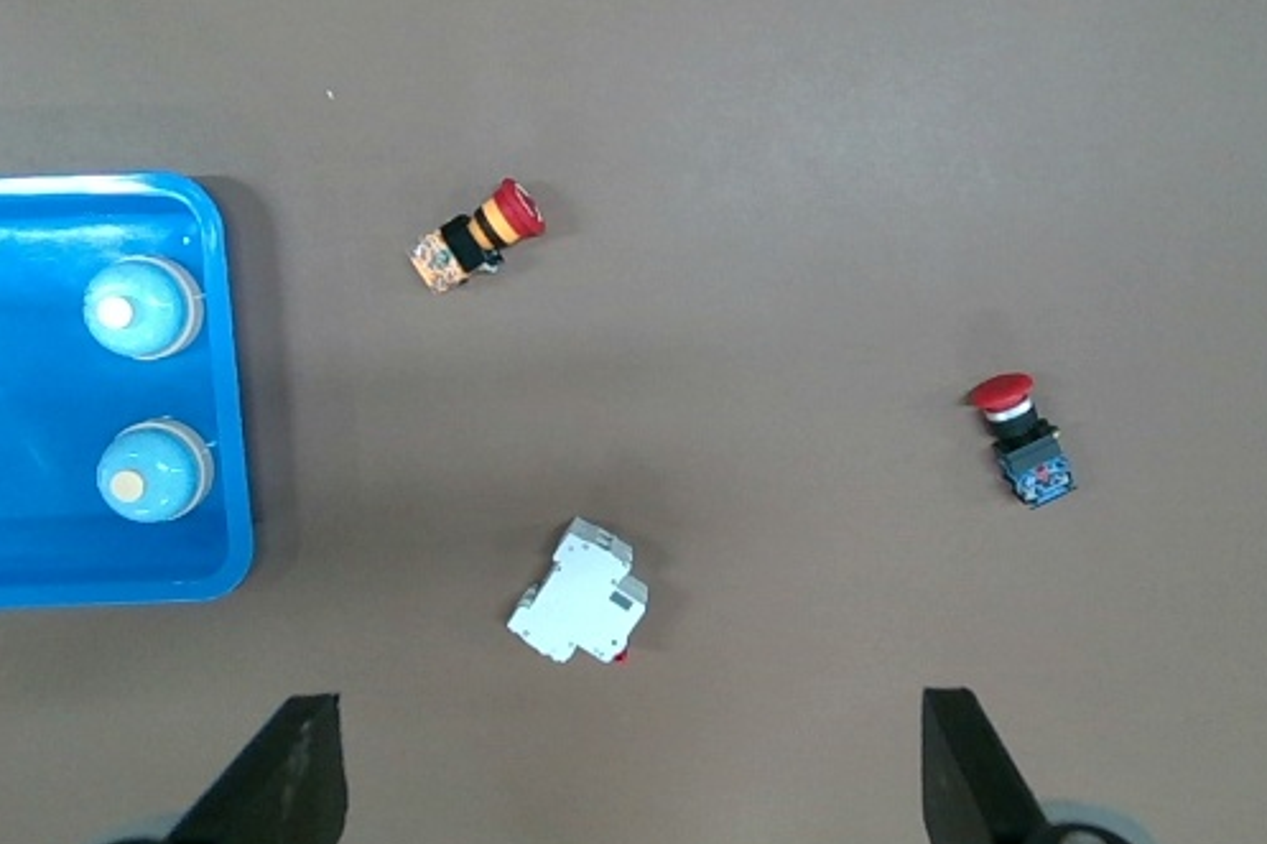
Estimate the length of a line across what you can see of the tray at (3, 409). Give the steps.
Physical size ≈ 26.1 cm
Opposite edges: (51, 179), (65, 602)
Apparent size = √((65 − 51)² + (602 − 179)²) = 423 px
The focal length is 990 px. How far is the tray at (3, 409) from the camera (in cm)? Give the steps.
Distance from the camera = focal length × physical size / apparent size = 990 × 26.1 / 423 = 61.1 cm
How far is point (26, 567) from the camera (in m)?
0.627
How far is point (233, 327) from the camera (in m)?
0.589
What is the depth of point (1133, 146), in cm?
60.4
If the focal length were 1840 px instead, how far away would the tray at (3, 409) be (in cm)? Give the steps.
Distance from the camera = focal length × physical size / apparent size = 1840 × 26.1 / 423 = 113.5 cm
